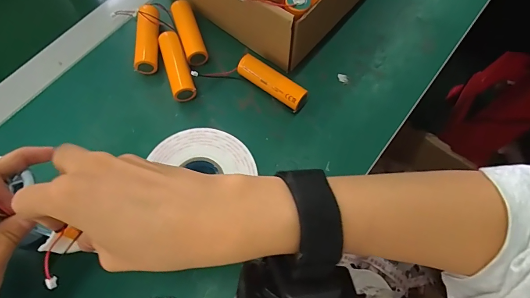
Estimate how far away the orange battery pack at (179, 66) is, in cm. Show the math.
Edge pixels: (167, 31), (187, 101)
Actual size: about 7.2 cm
Size in pixels = sqrt((187 - 167)^2 + (101 - 31)^2) = 73 px
Focal length: about 340 px
Distance = focal length * actual size / size in pixels = 340 * 7.2 / 73 = 33.5 cm
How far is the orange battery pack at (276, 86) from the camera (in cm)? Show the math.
Edge pixels: (240, 59), (304, 103)
Actual size: about 7.5 cm
Size in pixels = sqrt((304 - 240)^2 + (103 - 59)^2) = 78 px
Distance = focal length * actual size / size in pixels = 340 * 7.5 / 78 = 32.7 cm
